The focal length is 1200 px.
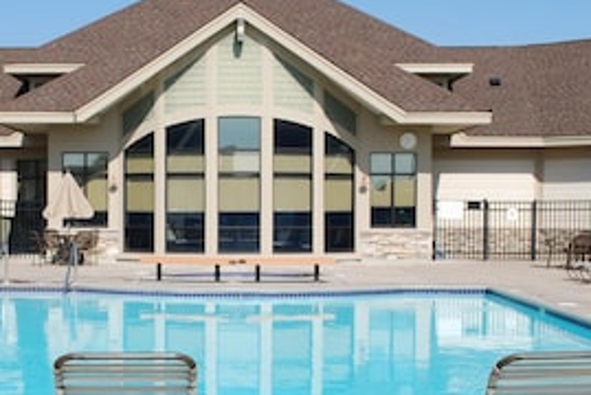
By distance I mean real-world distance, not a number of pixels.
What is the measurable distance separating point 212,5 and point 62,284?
12.7 m

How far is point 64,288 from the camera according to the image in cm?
2272

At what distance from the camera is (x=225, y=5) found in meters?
32.7

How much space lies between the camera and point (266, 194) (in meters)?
30.0

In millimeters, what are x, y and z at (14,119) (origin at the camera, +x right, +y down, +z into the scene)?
(-6858, -1916, 28978)

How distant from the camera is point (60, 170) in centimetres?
3044

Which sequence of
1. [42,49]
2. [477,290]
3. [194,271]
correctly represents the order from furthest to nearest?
[42,49], [194,271], [477,290]

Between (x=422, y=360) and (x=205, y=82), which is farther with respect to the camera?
(x=205, y=82)

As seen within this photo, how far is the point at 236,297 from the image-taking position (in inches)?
897

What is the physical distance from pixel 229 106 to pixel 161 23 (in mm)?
5439

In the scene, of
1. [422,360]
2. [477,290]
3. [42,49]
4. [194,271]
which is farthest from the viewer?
[42,49]

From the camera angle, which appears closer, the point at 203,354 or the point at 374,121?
the point at 203,354

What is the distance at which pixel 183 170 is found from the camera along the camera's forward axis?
30.0m

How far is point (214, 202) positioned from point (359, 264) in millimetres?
3913

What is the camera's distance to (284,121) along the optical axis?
30.2 m

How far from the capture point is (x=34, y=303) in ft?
71.9

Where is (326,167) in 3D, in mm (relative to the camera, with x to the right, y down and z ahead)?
(756, -738, 30373)

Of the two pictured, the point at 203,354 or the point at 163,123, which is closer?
the point at 203,354

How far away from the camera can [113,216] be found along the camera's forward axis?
30.1m

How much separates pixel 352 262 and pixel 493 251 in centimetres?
570

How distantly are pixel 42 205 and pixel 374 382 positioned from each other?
791 inches

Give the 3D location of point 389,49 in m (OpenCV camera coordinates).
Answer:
(2.63, -4.16, 34.42)

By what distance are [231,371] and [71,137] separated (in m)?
16.2
